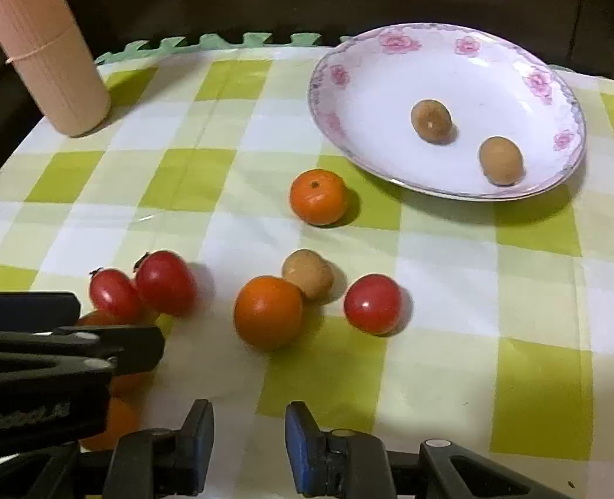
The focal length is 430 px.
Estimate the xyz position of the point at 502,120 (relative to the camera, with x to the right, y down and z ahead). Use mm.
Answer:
(140, -94, 281)

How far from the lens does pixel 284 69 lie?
34.9cm

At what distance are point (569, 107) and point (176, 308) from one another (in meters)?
0.282

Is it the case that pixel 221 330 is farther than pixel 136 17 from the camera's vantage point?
No

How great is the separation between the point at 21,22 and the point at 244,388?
0.962 feet

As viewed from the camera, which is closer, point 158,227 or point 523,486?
point 523,486

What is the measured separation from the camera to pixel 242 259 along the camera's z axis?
248 millimetres

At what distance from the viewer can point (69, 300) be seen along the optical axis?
0.175 meters

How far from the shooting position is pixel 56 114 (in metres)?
0.311

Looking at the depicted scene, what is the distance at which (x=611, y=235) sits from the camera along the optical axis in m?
0.229

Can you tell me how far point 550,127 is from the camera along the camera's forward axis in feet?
0.852

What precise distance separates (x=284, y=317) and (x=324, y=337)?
2.9 centimetres

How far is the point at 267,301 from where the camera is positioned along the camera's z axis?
0.656 ft

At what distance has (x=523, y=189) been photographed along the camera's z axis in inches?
8.75

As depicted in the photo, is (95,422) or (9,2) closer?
(95,422)

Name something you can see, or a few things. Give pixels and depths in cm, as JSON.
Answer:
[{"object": "orange", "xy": [268, 312], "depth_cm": 19.9}]

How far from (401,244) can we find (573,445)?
0.466ft

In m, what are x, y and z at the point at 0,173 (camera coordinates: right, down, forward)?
(-0.272, -0.080, 0.324)
